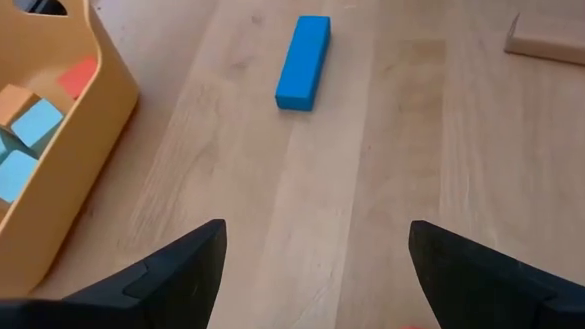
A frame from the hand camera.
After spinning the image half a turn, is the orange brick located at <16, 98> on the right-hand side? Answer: yes
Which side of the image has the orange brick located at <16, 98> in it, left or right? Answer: left
